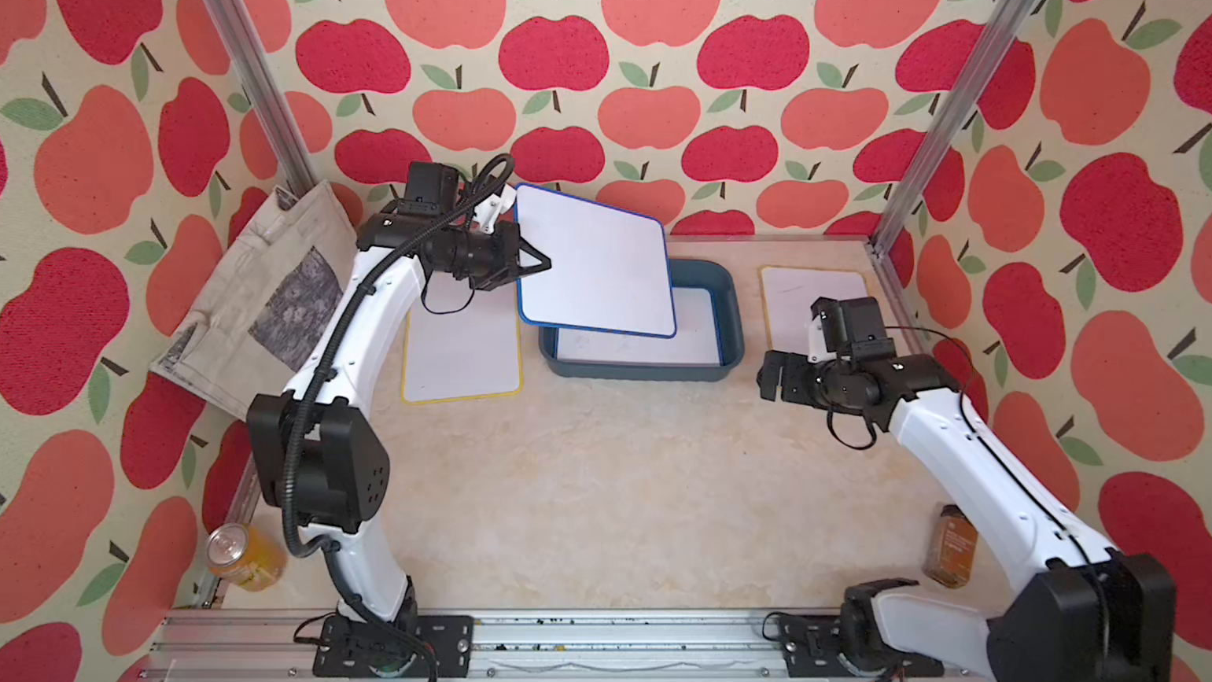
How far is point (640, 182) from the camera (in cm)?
117.6
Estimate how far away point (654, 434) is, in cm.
94.9
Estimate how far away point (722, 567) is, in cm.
82.0
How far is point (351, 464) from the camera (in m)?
0.467
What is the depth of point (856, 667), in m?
0.721
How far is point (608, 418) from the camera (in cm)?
97.5
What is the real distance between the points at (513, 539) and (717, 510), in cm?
31.1
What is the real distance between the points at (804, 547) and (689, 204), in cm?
67.5
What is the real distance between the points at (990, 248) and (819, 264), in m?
0.302
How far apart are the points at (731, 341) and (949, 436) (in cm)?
52.2
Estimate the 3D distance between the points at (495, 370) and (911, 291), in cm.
85.4
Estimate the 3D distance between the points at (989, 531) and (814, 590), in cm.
39.7
